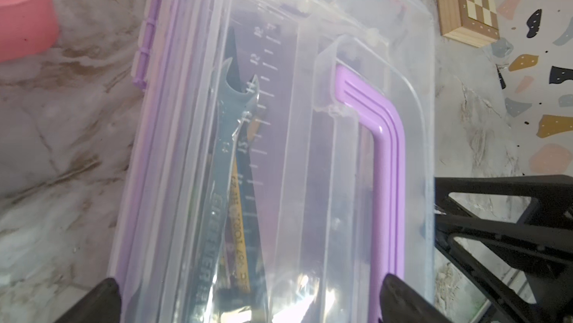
Question: How much farther forward along the gripper's pointing direction is the pink handle at x=358, y=96 than the fingertips?
Answer: 5.2 centimetres

Question: Tell me which way, left or right, the TCP should go for the pink handle at x=358, y=96.
Answer: right

